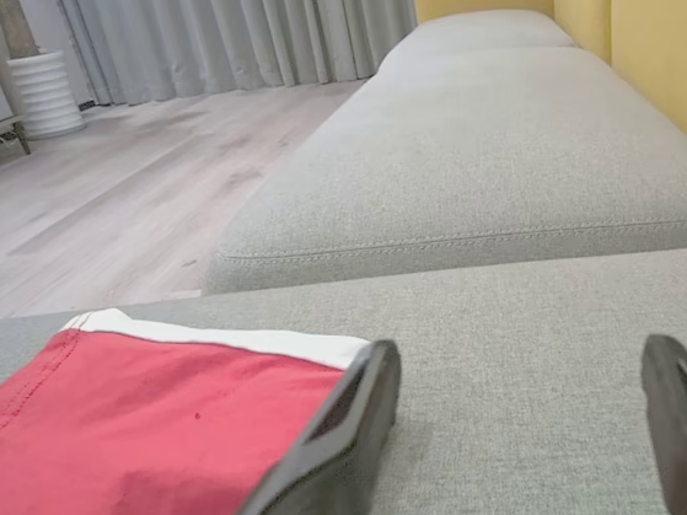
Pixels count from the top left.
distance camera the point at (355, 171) 692 millimeters
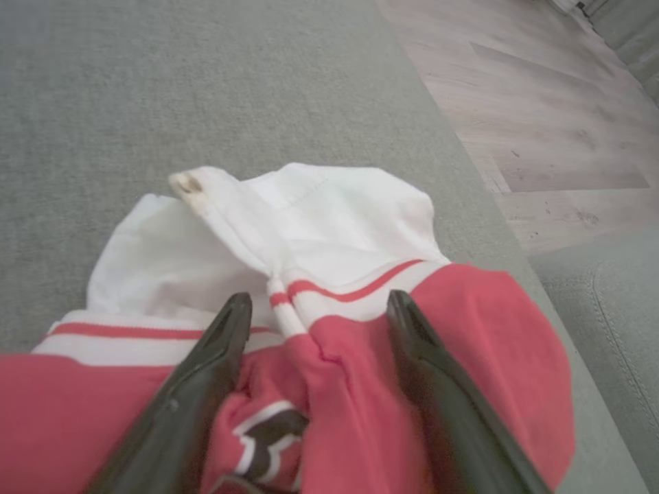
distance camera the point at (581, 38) 2395 millimeters
